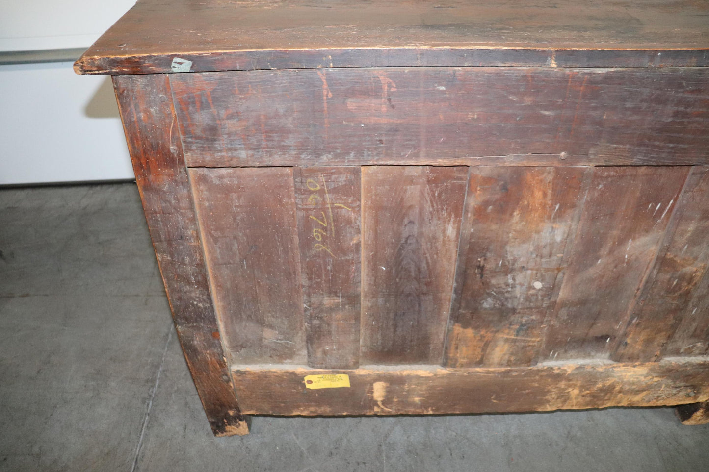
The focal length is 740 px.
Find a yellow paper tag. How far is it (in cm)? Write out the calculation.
Position in the image: (328, 381)
Endpoints: (305, 382), (349, 380)
Span in the image = √((349 − 305)² + (382 − 380)²) = 44 px
Actual span ≈ 11.3 cm
Depth = focal length × actual span ÷ span in the image = 740 × 11.3 ÷ 44 = 190.0 cm
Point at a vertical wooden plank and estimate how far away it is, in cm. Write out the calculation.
Position in the image: (178, 241)
Endpoints: (136, 77), (227, 434)
Span in the image = √((227 − 136)² + (434 − 77)²) = 368 px
Actual span ≈ 81.5 cm
Depth = focal length × actual span ÷ span in the image = 740 × 81.5 ÷ 368 = 163.9 cm
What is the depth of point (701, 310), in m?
1.79
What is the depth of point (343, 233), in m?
1.62
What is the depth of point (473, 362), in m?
1.86
